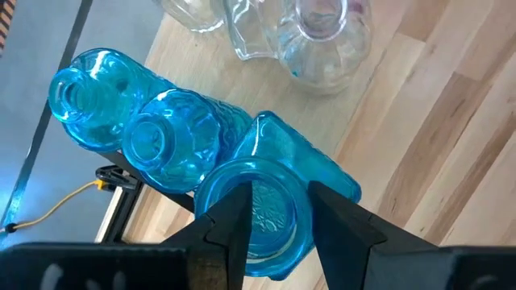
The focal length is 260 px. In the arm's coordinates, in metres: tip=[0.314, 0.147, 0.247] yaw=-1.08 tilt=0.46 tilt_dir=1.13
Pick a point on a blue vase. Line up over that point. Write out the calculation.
Blue vase: at (101, 89)
Going straight down, the gripper lands at: (283, 192)
Error right in the image: about -0.113 m
Error up in the image: about 0.055 m
Image right, in the arm's axes = (cos(yaw), sin(yaw)) = (cos(-1.08), sin(-1.08)) = (0.471, -0.882)
Image up, in the arm's axes = (-sin(yaw), cos(yaw)) = (0.882, 0.471)
Move = error right * image right + error up * image up = -0.113 * (0.471, -0.882) + 0.055 * (0.882, 0.471) = (-0.005, 0.126) m
Target = tip + move = (0.314, 0.147) + (-0.005, 0.126) = (0.309, 0.273) m
Length of the move = sqrt((-0.005)^2 + 0.126^2) = 0.126 m
Lined up to begin with (within 0.02 m)? 0.126 >= 0.02, so no
